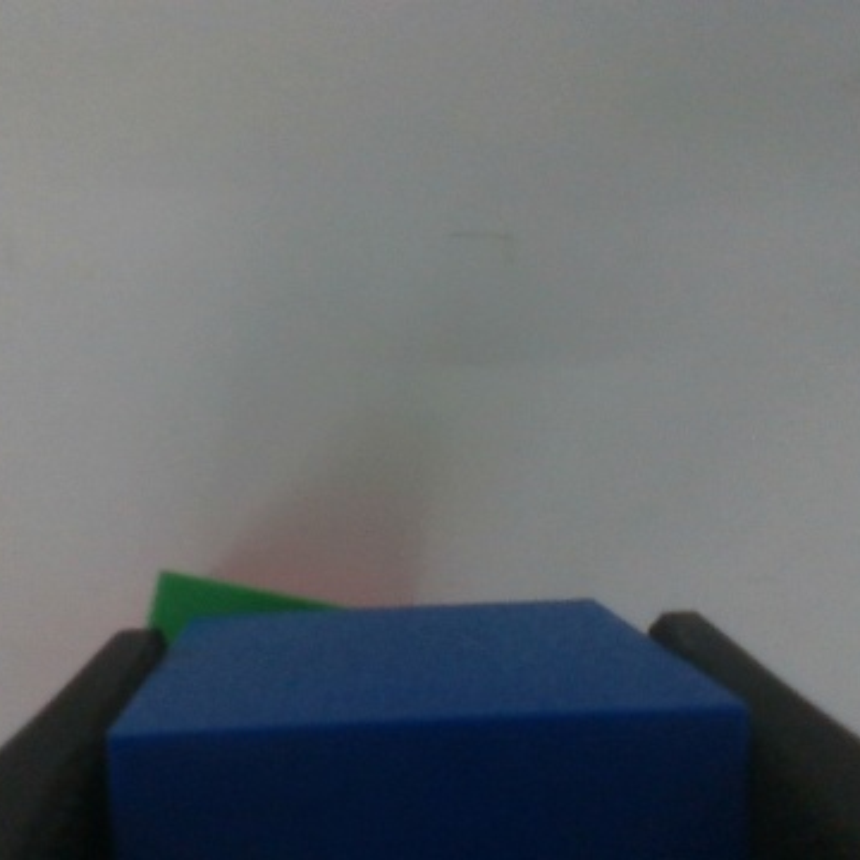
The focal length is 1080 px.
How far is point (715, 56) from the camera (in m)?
0.294
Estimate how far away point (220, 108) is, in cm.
26.1
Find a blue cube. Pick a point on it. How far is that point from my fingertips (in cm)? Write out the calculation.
Where the fingertips would meet: at (419, 712), depth ≈ 11.9 cm
Blue cube: at (493, 729), depth ≈ 10.3 cm
Ahead = object depth - fingertip depth = 10.3 - 11.9 = -1.6 cm
Right of the fingertips ≈ 0.6 cm
Down from the fingertips ≈ -0.3 cm
Total distance = √(ahead² + right² + down²) = √((-1.6)² + 0.6² + (-0.3)²) = 1.7 cm
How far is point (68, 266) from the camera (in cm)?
24.8
